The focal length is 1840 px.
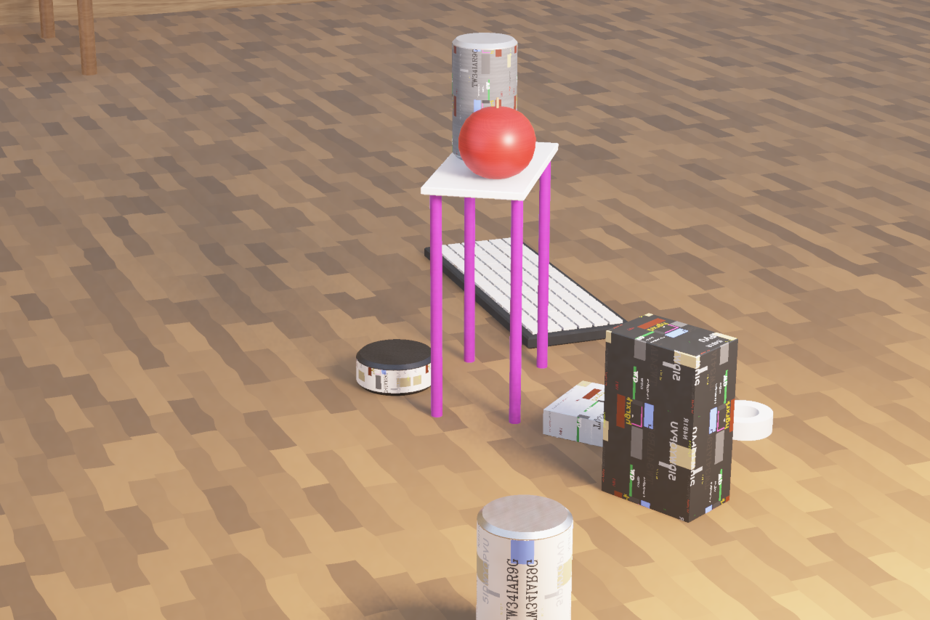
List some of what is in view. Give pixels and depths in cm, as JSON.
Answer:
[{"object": "keyboard", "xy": [565, 294], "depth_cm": 218.6}]

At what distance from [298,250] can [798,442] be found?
2.719 feet

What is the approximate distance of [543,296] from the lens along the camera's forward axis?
1978 millimetres

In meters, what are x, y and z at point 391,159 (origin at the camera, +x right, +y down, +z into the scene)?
(-0.114, -0.233, 2.838)

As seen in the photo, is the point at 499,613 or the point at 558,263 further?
the point at 558,263

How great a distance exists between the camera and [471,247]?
197.8 centimetres

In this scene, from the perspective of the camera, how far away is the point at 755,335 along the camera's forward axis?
6.899 feet

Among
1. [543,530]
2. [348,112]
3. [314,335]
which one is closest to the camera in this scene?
[543,530]

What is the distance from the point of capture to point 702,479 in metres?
1.647

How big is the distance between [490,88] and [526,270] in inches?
18.62

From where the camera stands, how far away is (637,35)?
148.20 inches

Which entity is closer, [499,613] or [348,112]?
[499,613]

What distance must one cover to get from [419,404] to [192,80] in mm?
1605

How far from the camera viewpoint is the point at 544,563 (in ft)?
4.568

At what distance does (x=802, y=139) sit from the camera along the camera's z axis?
2961mm

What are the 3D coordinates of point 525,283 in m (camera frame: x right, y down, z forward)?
(0.074, -0.032, 2.228)

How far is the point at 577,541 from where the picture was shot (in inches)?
63.54

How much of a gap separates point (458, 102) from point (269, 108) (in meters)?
1.349
